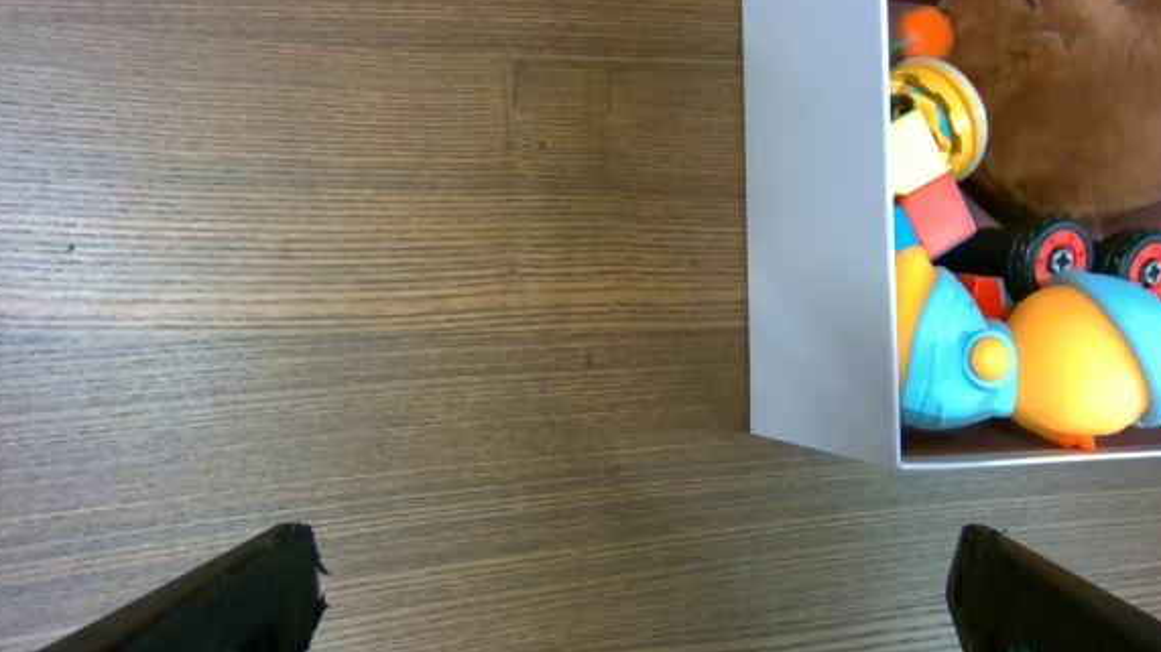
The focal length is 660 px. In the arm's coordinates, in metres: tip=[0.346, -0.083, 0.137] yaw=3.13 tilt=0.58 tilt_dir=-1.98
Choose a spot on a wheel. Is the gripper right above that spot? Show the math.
Wheel: pixel (1139, 258)
Going straight down, the gripper lands at: (532, 446)
Offset right in the image ≈ 0.207 m
Offset up in the image ≈ 0.069 m
Image right, in the arm's axes = (cos(yaw), sin(yaw)) = (cos(3.13), sin(3.13)) = (-1.000, 0.012)
Image up, in the arm's axes = (-sin(yaw), cos(yaw)) = (-0.012, -1.000)
Move = offset right × image right + offset up × image up = 0.207 × (-1.000, 0.012) + 0.069 × (-0.012, -1.000) = (-0.208, -0.067) m
Target = tip + move = (0.346, -0.083) + (-0.208, -0.067) = (0.138, -0.150) m
Distance to move = √((-0.208)² + (-0.067)²) = 0.219 m
Lined up (within 0.02 m)? 0.219 ≥ 0.02, so no
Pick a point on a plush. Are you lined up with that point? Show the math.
Plush: pixel (1113, 72)
Going straight down, the gripper lands at: (532, 446)
Offset right in the image ≈ 0.188 m
Offset up in the image ≈ 0.131 m
Image right, in the arm's axes = (cos(yaw), sin(yaw)) = (cos(3.13), sin(3.13)) = (-1.000, 0.012)
Image up, in the arm's axes = (-sin(yaw), cos(yaw)) = (-0.012, -1.000)
Move = offset right × image right + offset up × image up = 0.188 × (-1.000, 0.012) + 0.131 × (-0.012, -1.000) = (-0.190, -0.129) m
Target = tip + move = (0.346, -0.083) + (-0.190, -0.129) = (0.156, -0.212) m
Distance to move = √((-0.190)² + (-0.129)²) = 0.230 m
Lined up (within 0.02 m)? 0.230 ≥ 0.02, so no
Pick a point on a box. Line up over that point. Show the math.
Box: pixel (824, 360)
Going straight down, the gripper lands at: (532, 446)
Offset right in the image ≈ 0.083 m
Offset up in the image ≈ 0.031 m
Image right, in the arm's axes = (cos(yaw), sin(yaw)) = (cos(3.13), sin(3.13)) = (-1.000, 0.012)
Image up, in the arm's axes = (-sin(yaw), cos(yaw)) = (-0.012, -1.000)
Move = offset right × image right + offset up × image up = 0.083 × (-1.000, 0.012) + 0.031 × (-0.012, -1.000) = (-0.083, -0.030) m
Target = tip + move = (0.346, -0.083) + (-0.083, -0.030) = (0.263, -0.113) m
Distance to move = √((-0.083)² + (-0.030)²) = 0.088 m
Lined up before the move (within 0.02 m)? 0.088 ≥ 0.02, so no
